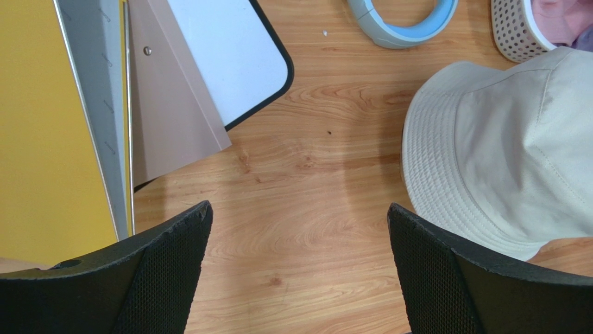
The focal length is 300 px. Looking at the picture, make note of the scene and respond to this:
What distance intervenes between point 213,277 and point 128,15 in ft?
1.026

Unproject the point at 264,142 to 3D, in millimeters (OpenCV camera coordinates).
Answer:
(-51, -39, 426)

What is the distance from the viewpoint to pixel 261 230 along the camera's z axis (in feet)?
1.367

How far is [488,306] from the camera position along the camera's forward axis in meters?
0.070

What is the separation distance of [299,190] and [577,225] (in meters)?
0.301

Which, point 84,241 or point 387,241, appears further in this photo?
point 387,241

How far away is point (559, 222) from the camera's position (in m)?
0.276

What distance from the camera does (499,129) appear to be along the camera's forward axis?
284mm

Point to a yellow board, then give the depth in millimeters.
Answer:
(41,125), 242 millimeters

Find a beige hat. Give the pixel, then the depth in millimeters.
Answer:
[508, 146], 276 millimeters

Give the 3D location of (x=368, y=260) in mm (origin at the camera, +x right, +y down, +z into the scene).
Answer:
(101, 135, 450)

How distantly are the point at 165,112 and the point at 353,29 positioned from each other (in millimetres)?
325

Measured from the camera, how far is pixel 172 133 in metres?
0.296

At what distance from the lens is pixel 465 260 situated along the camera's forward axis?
8.0cm

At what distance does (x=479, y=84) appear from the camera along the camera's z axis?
333mm

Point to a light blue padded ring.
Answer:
(403,21)

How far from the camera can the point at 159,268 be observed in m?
0.094

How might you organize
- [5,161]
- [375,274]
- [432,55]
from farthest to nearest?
[432,55], [375,274], [5,161]

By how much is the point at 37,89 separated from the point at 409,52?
48.1 centimetres

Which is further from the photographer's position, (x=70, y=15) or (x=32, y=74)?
(x=70, y=15)
